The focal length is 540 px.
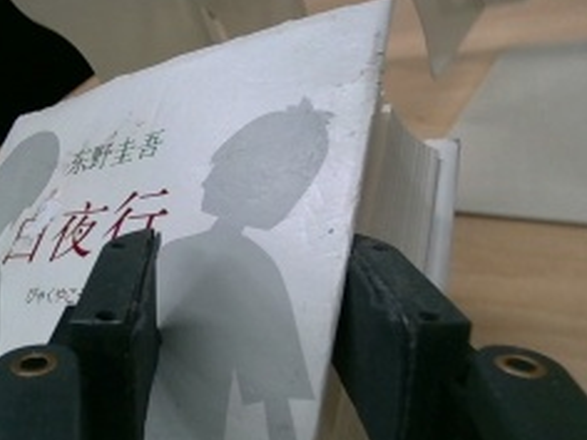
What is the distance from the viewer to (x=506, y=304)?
185 millimetres

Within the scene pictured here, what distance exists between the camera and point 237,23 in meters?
0.324

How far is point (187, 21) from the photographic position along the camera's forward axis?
0.410m

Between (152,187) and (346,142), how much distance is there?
61mm

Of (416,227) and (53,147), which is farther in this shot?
(53,147)

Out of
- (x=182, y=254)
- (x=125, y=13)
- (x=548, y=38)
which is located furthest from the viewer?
(x=125, y=13)

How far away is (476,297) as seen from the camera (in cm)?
19.0

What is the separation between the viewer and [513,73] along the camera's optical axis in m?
0.288

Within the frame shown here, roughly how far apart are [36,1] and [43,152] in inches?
7.09

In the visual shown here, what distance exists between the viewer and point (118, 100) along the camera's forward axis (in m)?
0.185

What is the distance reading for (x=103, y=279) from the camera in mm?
79

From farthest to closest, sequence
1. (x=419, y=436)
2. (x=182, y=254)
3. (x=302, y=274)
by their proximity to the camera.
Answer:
(x=182, y=254) > (x=302, y=274) > (x=419, y=436)

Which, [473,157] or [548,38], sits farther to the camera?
[548,38]

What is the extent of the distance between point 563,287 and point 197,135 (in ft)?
0.403

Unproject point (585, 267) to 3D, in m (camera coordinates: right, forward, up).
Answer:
(0.090, 0.187, -0.015)

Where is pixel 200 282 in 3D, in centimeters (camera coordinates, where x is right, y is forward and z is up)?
(-1.9, 10.8, -1.3)

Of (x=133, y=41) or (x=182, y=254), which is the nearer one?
(x=182, y=254)

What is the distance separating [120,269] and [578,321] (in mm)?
143

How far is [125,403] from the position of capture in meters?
0.070

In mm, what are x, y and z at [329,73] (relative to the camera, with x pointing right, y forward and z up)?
(8, 134, 35)

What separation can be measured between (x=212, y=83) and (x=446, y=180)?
0.076 metres

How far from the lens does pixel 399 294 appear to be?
0.080 meters

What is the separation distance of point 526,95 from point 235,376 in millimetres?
228
